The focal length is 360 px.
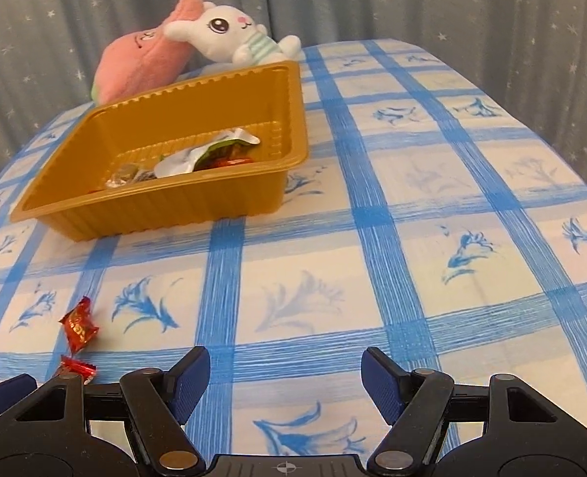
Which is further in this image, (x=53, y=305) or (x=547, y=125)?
(x=547, y=125)

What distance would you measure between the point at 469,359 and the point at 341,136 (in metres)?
0.263

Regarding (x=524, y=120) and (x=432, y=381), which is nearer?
(x=432, y=381)

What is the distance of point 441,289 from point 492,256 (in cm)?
5.2

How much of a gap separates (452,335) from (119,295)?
235mm

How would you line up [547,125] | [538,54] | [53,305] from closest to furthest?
[53,305]
[538,54]
[547,125]

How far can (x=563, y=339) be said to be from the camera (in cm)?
17.5

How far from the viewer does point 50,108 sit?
29.28 inches

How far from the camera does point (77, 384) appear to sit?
0.074 meters

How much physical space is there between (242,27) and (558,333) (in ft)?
1.694

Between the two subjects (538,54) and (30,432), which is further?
(538,54)

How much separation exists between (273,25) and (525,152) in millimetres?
583

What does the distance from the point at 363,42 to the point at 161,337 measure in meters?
0.684

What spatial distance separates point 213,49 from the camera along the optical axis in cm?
45.7

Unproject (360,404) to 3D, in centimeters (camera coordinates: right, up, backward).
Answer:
(3.5, -8.6, -17.5)

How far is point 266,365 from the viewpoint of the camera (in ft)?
0.661

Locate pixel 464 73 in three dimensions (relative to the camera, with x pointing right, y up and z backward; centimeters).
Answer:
(41.0, 40.3, -75.3)

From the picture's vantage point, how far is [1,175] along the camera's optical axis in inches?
20.13

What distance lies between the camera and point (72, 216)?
0.277m

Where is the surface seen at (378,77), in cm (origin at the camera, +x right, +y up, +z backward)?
(12.5, 23.8, -49.6)

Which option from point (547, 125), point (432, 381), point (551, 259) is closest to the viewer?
point (432, 381)

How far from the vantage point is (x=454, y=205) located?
27.7 cm

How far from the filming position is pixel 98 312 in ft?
0.818
